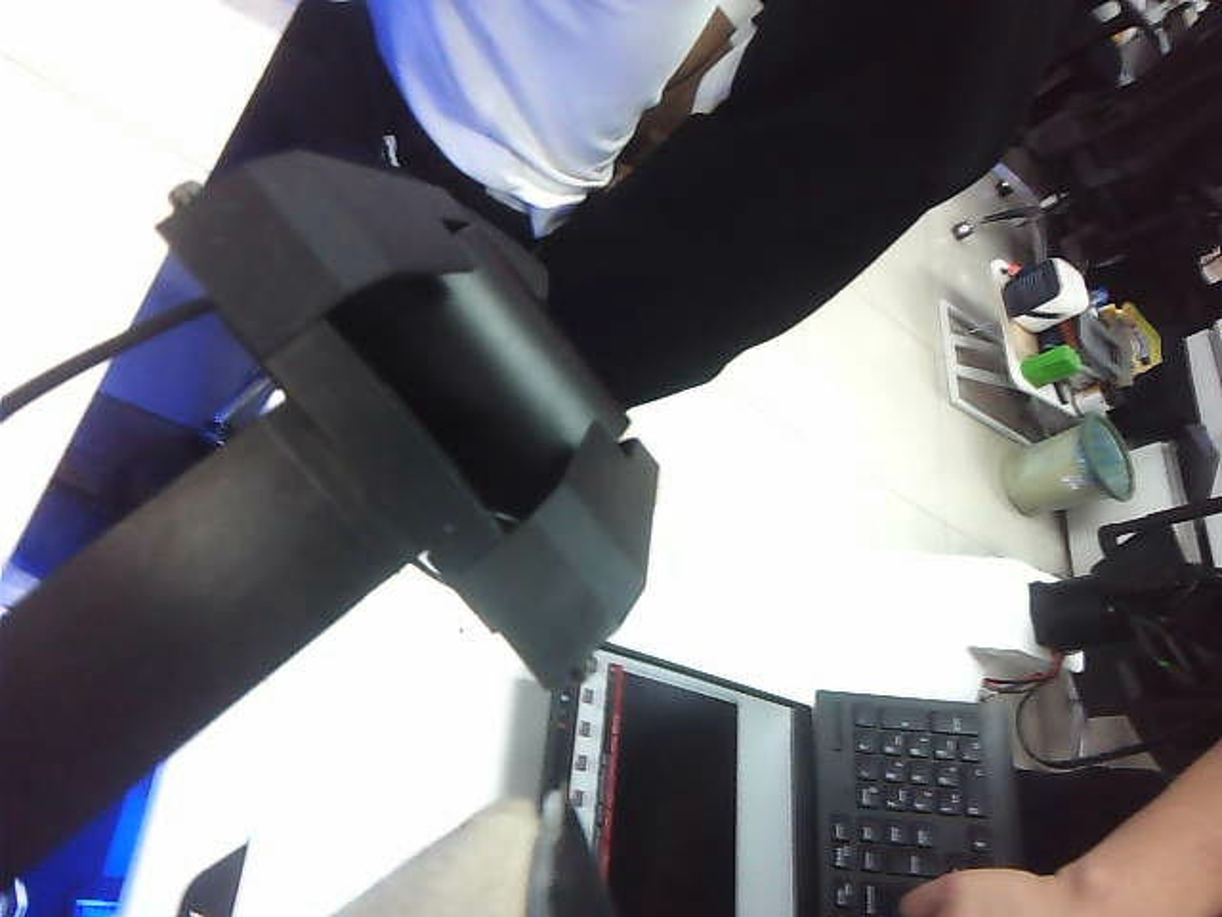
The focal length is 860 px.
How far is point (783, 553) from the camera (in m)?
0.590
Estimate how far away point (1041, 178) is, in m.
1.609
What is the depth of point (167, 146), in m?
0.543
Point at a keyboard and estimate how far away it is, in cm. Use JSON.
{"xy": [913, 774], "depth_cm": 51.7}
